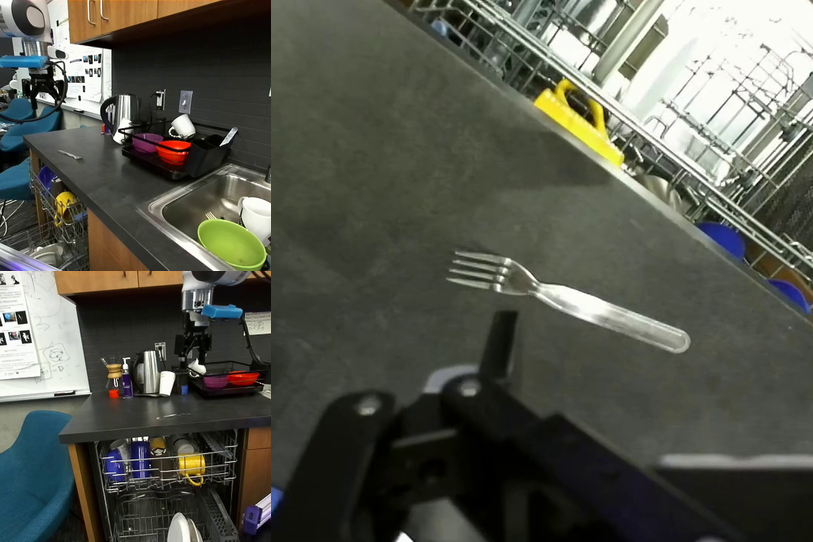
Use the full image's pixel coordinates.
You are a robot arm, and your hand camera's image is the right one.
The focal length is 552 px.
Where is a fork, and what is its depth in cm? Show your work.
Location: (610, 316)
Opposite edges: (453, 261), (690, 337)
Span in the image = sqrt((690 - 453)^2 + (337 - 261)^2) = 249 px
Physical span ≈ 16.4 cm
Depth = focal length * physical span / span in the image = 552 * 16.4 / 249 = 36.4 cm
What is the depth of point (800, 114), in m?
0.92
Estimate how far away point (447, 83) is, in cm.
31.1
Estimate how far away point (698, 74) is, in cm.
89.1
